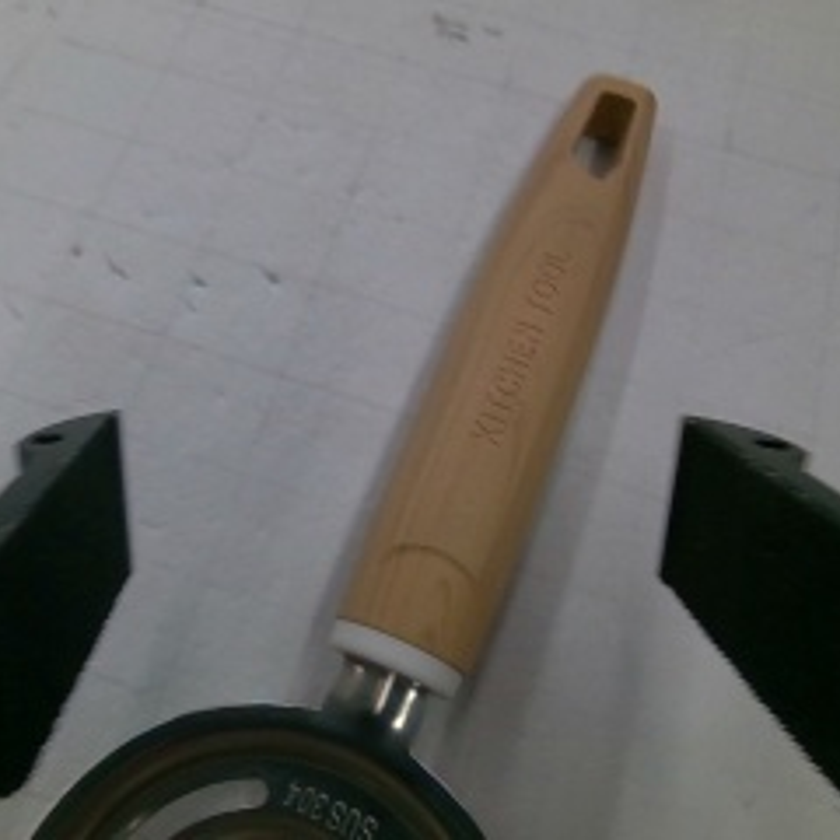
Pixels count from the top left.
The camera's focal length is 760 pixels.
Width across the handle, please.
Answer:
2.3 cm.
